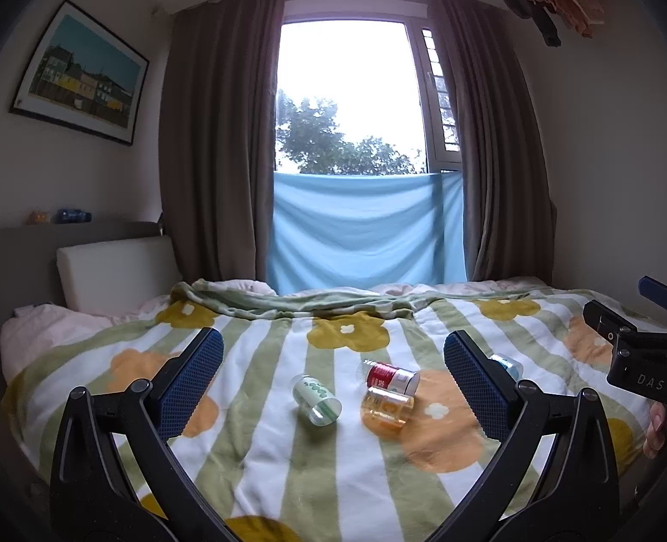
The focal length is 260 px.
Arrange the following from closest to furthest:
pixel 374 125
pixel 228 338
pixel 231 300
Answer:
pixel 228 338 → pixel 231 300 → pixel 374 125

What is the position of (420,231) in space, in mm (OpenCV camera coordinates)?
(467, -210, 1346)

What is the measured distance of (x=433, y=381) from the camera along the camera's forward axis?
1.685 ft

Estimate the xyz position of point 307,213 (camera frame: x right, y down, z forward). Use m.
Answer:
(-0.130, -0.292, 1.311)

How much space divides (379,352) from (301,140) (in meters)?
1.124

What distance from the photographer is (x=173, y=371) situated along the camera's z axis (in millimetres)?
77

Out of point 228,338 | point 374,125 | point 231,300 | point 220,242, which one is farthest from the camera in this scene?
point 374,125

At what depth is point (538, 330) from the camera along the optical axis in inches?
22.96

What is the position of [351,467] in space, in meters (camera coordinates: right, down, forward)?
(0.026, 0.289, 0.306)

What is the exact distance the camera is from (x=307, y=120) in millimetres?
1244

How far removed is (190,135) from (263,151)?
40.2 centimetres

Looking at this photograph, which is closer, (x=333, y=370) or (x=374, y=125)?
(x=333, y=370)

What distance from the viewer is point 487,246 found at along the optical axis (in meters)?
1.169

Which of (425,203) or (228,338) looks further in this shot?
(425,203)

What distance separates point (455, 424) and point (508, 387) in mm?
408

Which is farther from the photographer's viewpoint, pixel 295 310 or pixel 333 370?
pixel 295 310

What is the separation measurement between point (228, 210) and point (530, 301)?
1.270m

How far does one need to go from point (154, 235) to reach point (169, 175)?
30.2 cm

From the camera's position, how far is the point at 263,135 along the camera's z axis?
1067 millimetres

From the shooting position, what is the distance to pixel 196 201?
43.51 inches

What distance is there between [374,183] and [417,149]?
0.335 meters

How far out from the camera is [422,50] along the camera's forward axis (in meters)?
1.145

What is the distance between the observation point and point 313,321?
84.9 centimetres
